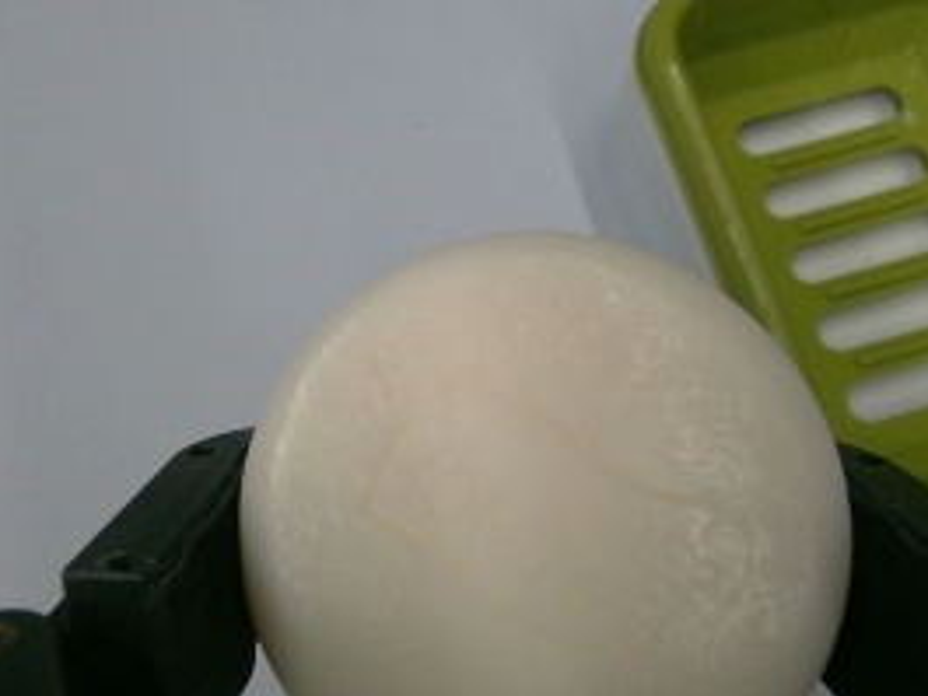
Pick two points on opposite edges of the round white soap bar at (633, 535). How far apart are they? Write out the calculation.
Actual span ≈ 5.8 cm
Opposite edges: (243, 535), (845, 535)
Span in pixels = 845 − 243 = 602 px
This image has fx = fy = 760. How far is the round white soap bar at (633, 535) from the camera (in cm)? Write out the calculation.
Distance = focal length × actual span ÷ span in pixels = 760 × 5.8 ÷ 602 = 7.3 cm
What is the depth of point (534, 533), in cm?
6.9
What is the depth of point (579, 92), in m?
0.202
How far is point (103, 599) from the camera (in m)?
0.063
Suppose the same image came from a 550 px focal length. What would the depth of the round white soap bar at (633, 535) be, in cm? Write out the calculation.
Distance = focal length × actual span ÷ span in pixels = 550 × 5.8 ÷ 602 = 5.3 cm
